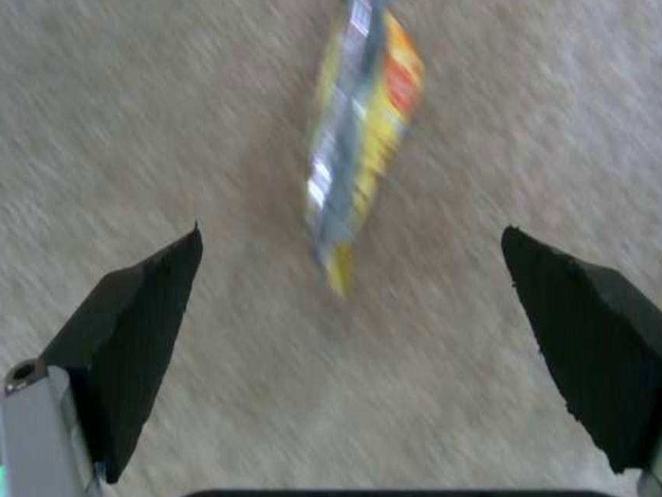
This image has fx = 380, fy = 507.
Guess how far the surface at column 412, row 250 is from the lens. 19.4cm
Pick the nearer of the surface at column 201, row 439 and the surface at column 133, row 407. the surface at column 133, row 407
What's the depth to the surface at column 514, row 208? 20.3cm
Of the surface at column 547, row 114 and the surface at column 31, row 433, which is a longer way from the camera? the surface at column 547, row 114
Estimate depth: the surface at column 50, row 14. 17.4cm
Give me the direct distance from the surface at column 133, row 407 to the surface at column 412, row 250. 14.3cm
